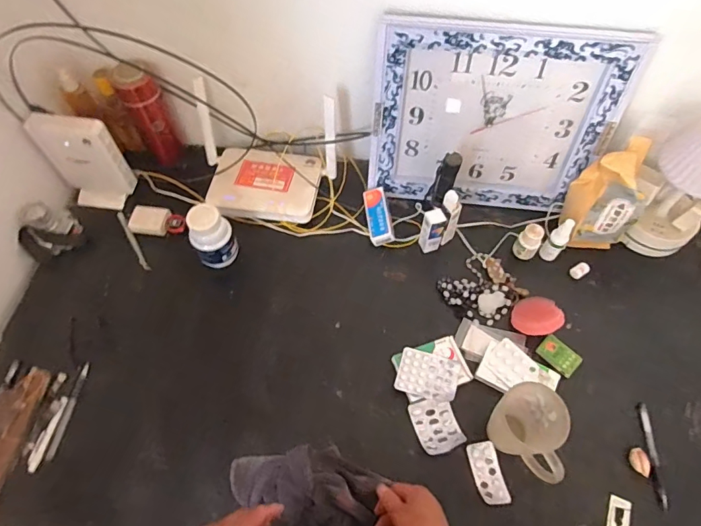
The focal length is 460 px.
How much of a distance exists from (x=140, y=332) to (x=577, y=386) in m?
0.683

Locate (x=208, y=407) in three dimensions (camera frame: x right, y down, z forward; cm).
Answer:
(-20.8, 21.1, 67.7)

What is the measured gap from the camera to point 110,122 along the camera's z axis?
864mm

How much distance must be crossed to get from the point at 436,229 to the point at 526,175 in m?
0.211

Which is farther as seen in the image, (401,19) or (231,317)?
(231,317)

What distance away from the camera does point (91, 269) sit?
79.2 cm

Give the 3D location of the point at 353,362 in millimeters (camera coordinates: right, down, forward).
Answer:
(5, 153, 708)

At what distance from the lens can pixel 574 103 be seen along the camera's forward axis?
2.312 ft

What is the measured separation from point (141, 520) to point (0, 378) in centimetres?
32.7

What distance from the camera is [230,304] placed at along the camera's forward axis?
753mm

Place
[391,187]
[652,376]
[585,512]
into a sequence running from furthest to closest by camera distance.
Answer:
[391,187] > [652,376] > [585,512]

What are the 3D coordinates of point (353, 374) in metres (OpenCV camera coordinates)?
(0.005, 0.169, 0.697)

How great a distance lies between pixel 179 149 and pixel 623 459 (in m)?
0.915

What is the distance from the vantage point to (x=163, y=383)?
0.696 metres

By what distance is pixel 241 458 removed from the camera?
64.3cm

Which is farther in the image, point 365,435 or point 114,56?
point 114,56

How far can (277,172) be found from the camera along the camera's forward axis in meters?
0.832

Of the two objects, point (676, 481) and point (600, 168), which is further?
point (600, 168)

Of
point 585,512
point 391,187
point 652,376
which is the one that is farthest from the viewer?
point 391,187

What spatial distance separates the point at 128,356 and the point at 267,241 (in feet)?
0.940

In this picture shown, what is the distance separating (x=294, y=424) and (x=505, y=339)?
1.107ft

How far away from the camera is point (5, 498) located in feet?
2.071

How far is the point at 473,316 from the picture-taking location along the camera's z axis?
743 millimetres
